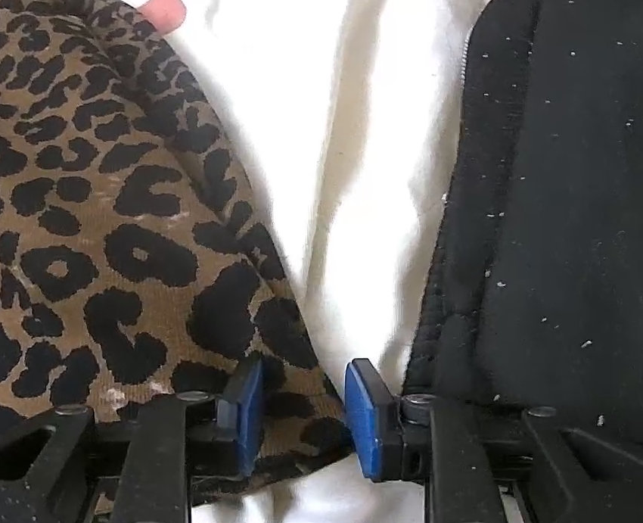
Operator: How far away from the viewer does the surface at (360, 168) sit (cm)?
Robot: roughly 20.7 cm
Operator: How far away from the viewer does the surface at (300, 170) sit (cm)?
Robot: roughly 20.2 cm
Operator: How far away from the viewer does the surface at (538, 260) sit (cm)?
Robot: roughly 15.2 cm
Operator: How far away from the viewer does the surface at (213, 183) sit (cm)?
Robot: roughly 20.0 cm
